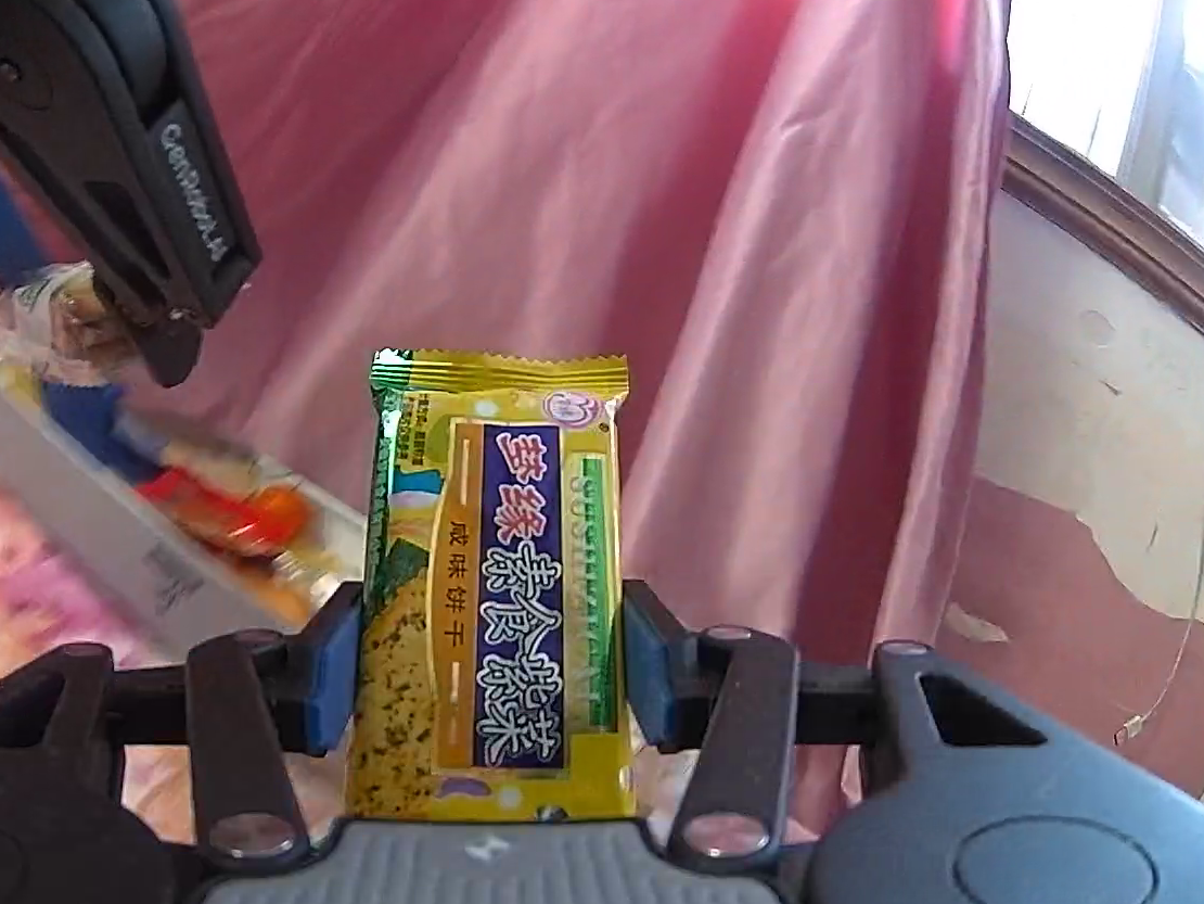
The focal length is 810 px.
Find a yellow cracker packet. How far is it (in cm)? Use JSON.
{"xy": [492, 709], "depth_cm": 12.1}
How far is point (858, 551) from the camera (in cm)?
43.3
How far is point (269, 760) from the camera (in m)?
0.068
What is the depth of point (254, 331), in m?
0.591
